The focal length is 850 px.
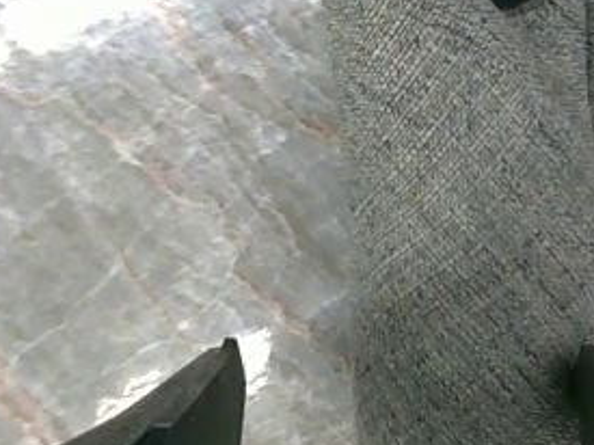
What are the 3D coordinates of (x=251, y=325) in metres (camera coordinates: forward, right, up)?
(0.185, -0.009, -0.022)

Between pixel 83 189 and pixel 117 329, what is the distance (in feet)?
0.10

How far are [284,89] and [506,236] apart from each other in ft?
0.19

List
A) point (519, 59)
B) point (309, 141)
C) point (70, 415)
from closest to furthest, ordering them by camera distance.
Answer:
point (519, 59) → point (309, 141) → point (70, 415)

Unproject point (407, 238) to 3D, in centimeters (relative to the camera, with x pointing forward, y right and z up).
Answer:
(14.2, 1.9, -0.3)

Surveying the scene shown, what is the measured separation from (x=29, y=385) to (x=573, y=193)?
12.7cm

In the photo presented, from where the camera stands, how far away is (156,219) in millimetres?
184

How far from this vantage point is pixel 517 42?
141 mm

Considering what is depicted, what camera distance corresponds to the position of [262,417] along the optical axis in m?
0.19

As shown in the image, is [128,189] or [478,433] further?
[128,189]

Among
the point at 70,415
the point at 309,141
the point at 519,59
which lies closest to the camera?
the point at 519,59

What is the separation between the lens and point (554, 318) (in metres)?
0.14

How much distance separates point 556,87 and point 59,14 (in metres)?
0.10

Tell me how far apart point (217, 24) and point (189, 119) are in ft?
0.07

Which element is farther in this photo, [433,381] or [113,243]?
[113,243]

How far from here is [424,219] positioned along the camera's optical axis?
0.460 feet

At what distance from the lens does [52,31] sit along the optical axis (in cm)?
18.0

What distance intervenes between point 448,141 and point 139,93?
0.07 metres

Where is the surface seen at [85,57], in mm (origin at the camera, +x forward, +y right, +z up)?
(180, -42, 33)

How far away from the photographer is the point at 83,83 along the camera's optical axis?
0.593 ft

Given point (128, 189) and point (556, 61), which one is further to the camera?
point (128, 189)

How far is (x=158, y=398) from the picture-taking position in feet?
0.40

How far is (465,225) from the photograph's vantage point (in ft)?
0.46
